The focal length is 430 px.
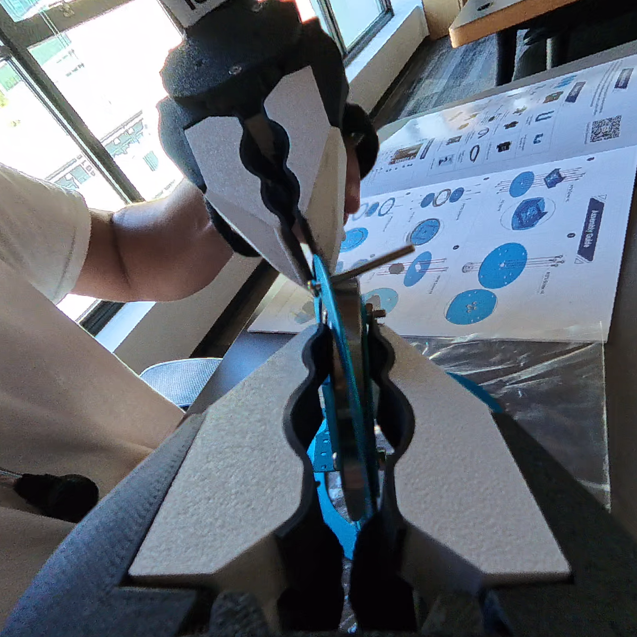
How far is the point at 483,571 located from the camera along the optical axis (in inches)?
2.24

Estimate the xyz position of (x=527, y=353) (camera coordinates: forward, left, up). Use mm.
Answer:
(238, -122, -22)

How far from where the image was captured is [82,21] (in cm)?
197.7

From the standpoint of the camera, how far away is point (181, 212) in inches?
14.87

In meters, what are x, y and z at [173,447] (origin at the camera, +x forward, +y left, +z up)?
(0.086, 0.029, -0.027)

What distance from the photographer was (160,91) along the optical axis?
228.9 centimetres

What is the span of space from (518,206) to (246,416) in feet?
1.09

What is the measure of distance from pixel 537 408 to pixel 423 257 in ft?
0.60

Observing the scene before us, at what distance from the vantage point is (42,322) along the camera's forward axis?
0.33 metres

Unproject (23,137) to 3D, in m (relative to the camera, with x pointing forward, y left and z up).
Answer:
(1.826, 1.091, 0.649)

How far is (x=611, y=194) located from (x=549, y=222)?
4.5cm

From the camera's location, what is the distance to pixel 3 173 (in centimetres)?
37.3

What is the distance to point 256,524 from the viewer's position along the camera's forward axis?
6.8 cm

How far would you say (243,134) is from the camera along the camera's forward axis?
0.665 feet

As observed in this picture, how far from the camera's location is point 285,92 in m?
0.20
